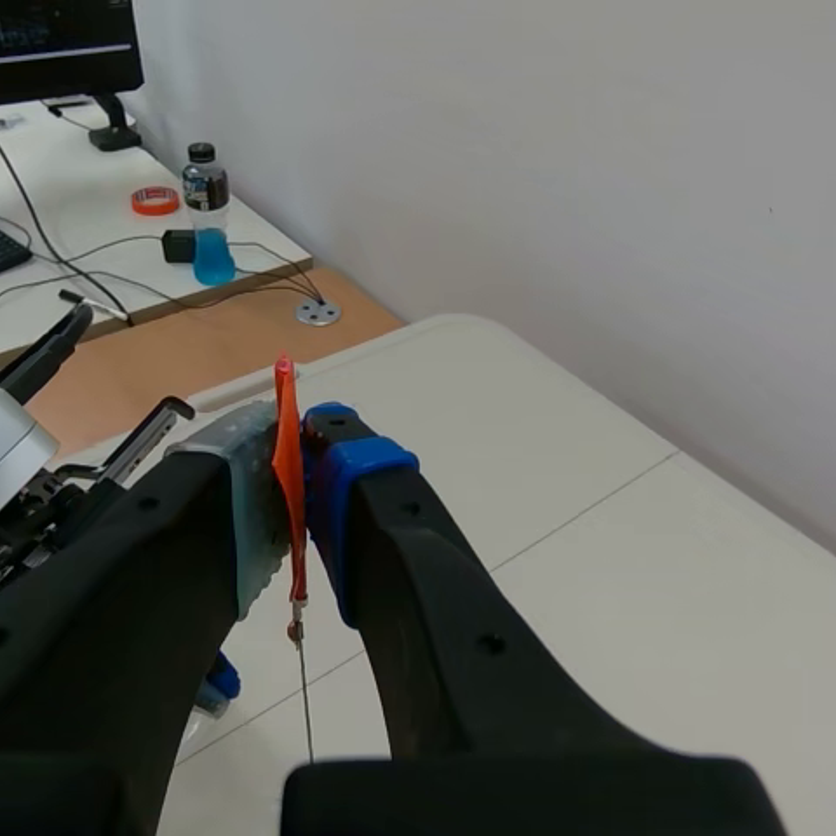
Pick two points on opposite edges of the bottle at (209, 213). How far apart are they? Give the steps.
Physical size ≈ 22.3 cm
Edge pixels: (200, 143), (218, 284)
Size in the image = √((218 − 200)² + (284 − 143)²) = 142 px
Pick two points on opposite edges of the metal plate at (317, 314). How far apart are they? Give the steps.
Physical size ≈ 6.9 cm
Edge pixels: (296, 313), (340, 313)
Size in the image = 340 − 296 = 44 px
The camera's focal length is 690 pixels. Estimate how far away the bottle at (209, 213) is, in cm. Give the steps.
Distance from the camera = focal length × physical size / size in the image = 690 × 22.3 / 142 = 108.4 cm
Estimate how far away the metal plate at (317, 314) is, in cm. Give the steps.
Distance from the camera = focal length × physical size / size in the image = 690 × 6.9 / 44 = 108.2 cm
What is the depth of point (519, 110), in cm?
74.4
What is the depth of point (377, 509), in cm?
9.1
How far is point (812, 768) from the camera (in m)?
0.395
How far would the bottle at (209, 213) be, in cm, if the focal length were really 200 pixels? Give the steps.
Distance from the camera = focal length × physical size / size in the image = 200 × 22.3 / 142 = 31.4 cm
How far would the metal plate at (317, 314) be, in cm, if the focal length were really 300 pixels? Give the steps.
Distance from the camera = focal length × physical size / size in the image = 300 × 6.9 / 44 = 47.0 cm
